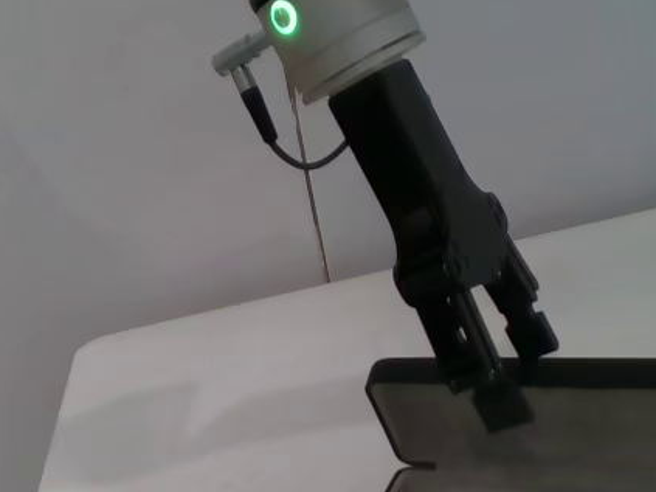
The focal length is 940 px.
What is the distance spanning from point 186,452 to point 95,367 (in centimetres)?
17.7

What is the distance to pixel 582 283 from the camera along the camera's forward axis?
2.268ft

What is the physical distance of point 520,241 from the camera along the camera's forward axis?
0.807 meters

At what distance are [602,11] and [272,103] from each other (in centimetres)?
28.0

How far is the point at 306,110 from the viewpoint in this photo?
77.2 centimetres

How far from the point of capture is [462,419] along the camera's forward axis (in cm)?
44.6

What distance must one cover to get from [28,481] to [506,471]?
1.725 ft

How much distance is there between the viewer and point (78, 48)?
730 millimetres

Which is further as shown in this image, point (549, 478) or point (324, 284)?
point (324, 284)

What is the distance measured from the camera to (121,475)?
1.794 feet

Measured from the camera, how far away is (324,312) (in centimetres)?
74.1

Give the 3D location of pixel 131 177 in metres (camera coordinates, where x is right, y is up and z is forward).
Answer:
(-0.162, 0.056, 0.769)

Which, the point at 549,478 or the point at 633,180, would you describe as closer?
the point at 549,478

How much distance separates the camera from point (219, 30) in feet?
2.427

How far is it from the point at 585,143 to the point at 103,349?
1.438 feet

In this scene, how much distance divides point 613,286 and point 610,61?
217mm

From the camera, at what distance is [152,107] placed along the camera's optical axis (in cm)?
75.3

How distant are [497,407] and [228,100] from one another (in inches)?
17.11

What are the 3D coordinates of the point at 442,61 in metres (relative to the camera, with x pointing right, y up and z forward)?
(0.094, 0.152, 0.774)

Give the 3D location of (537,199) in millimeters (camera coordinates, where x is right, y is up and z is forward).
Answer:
(182, 41, 823)
